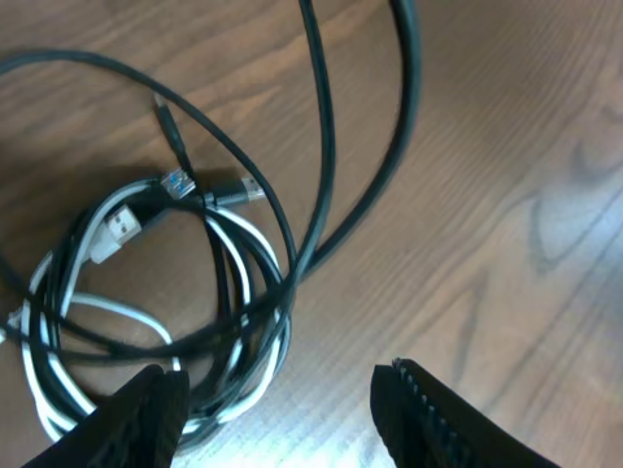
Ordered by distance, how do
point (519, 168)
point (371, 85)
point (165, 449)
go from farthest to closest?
point (519, 168)
point (371, 85)
point (165, 449)

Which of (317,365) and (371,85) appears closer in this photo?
(317,365)

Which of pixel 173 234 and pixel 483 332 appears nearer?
pixel 173 234

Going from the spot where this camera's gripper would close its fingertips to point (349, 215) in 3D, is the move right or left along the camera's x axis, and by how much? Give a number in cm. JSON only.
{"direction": "right", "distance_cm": 3.2}

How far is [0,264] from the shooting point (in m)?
0.183

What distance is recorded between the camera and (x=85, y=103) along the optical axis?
21.4cm

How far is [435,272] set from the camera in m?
0.279

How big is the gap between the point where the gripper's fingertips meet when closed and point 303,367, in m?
0.142

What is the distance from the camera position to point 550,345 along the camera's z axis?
30.4 centimetres

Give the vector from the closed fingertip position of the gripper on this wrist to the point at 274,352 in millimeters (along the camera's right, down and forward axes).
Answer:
(-10, 26, 115)

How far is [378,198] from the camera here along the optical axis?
0.901 ft

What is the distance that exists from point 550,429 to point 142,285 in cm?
27.6

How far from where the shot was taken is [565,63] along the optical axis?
383 millimetres

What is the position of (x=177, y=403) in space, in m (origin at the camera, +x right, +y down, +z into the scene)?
(-0.032, 0.040, 0.096)

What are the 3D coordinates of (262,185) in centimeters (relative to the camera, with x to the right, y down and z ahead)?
(-2.9, -2.8, 24.2)

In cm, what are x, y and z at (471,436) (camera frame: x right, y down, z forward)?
(2.4, 3.0, 6.5)

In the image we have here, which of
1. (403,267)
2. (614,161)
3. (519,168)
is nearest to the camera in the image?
(403,267)

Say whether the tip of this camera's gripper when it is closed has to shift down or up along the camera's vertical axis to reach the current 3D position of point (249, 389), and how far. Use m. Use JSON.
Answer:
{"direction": "down", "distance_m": 0.045}

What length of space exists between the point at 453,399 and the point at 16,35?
0.259 meters

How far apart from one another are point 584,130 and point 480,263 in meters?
0.174

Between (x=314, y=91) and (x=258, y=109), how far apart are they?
4.2cm

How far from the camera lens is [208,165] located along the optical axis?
0.768 feet

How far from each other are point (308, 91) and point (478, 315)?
18.3 cm

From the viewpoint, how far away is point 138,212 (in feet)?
0.630

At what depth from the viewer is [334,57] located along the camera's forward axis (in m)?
0.285

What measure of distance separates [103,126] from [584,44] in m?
0.418

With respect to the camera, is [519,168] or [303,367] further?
[519,168]
